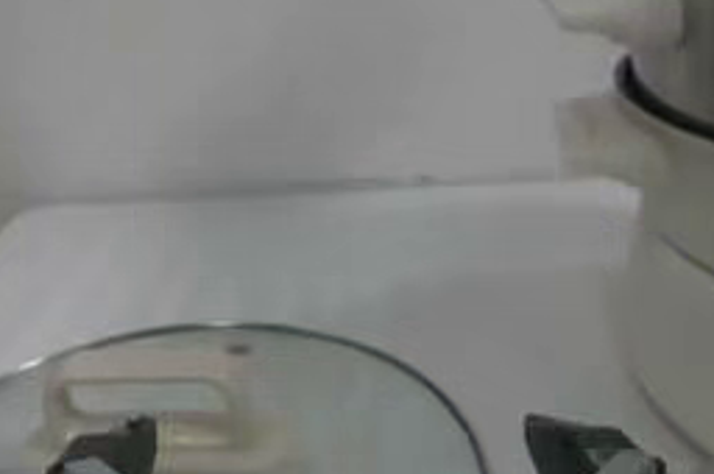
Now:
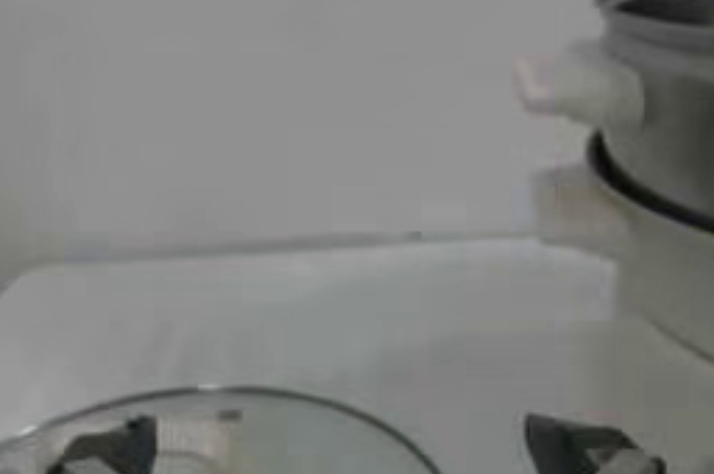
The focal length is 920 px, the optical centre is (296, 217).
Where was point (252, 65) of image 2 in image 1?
[259, 0]
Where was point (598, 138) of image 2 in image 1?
[628, 64]
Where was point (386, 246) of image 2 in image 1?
[393, 189]
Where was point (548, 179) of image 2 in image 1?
[574, 109]
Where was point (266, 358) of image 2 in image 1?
[272, 296]
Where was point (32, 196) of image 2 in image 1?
[31, 134]
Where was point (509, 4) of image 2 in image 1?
out of view
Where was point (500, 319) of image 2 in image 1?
[512, 260]
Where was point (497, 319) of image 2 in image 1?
[509, 259]
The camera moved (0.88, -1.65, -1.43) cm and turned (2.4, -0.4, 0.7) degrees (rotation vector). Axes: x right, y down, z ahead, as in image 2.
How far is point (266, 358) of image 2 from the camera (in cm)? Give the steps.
Match in image 1: (272, 296)
Lens distortion: small
With the camera's turn undone = (272, 296) rotated by (-2.4, 0.4, -0.7) degrees = (280, 335)
Shift in y = 335 - 358 = -23 px
Pixels from centre = 335 - 217 = 118 px
Depth = (focal length * move down - pixels from centre * move ahead) / shift = (920 * (-1.65) - 118 * (-1.43)) / (-23) = (-1518 - (-168.74)) / (-23) = -1349.26 / (-23) = 58.7 cm
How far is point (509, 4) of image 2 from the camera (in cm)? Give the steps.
Match in image 1: out of view, so can't triangulate
Estimated depth ≈ 67.0 cm
